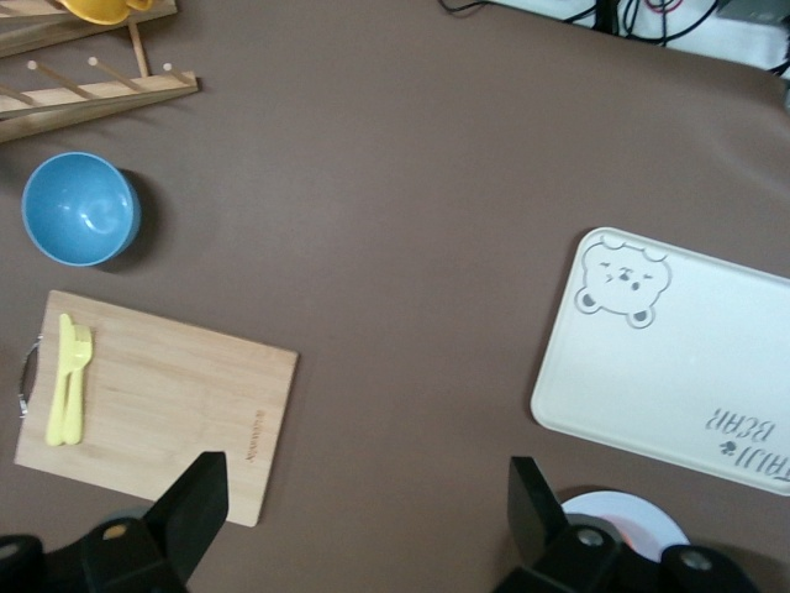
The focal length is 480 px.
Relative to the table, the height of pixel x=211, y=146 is 0.0 cm.
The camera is 61.8 cm above the table.
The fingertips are 45.8 cm off the table.
